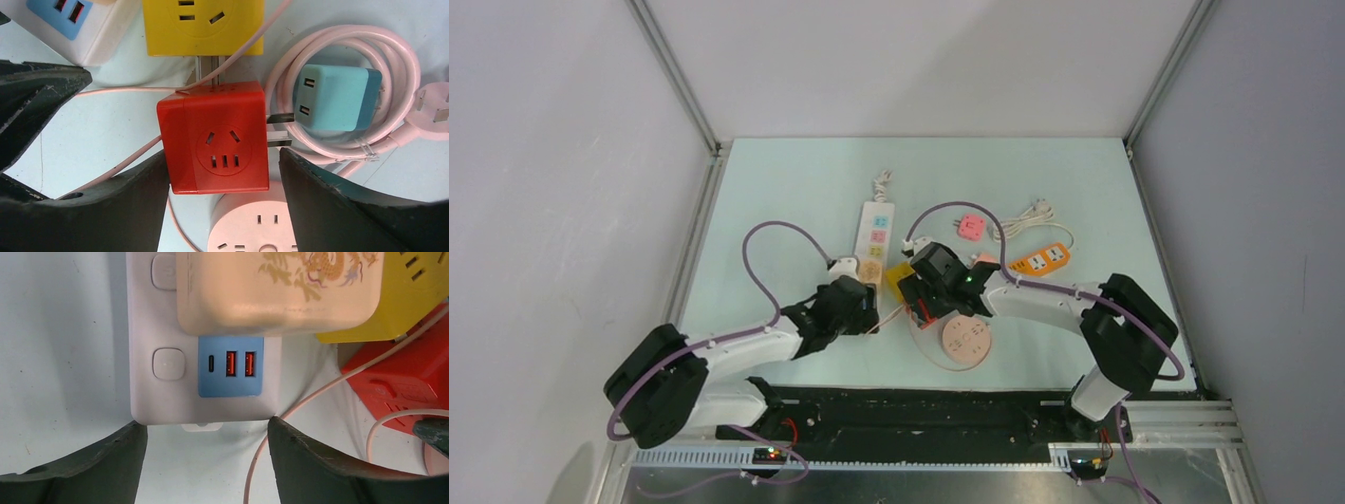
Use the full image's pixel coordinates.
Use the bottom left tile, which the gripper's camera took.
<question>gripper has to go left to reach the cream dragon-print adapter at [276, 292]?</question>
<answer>No</answer>
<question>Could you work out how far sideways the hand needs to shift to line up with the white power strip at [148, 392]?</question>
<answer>27 mm left, more or less.</answer>
